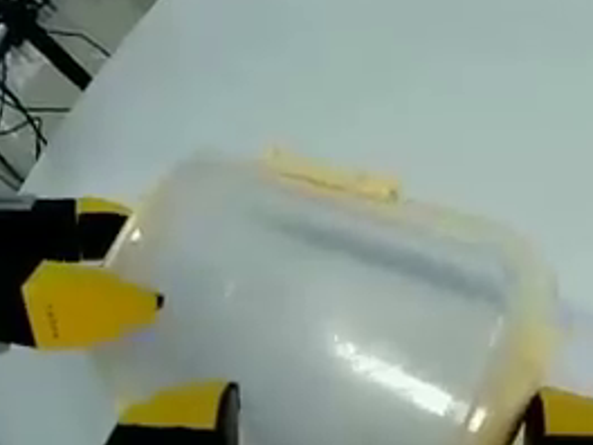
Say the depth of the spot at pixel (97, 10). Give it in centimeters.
about 399.4 centimeters
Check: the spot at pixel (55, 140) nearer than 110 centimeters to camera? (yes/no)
yes
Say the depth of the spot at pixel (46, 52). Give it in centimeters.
about 76.9 centimeters
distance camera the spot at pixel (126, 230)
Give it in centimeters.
about 22.0 centimeters
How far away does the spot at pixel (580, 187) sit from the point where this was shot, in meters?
about 0.178 meters
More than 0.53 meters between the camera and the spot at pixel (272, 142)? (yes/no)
no
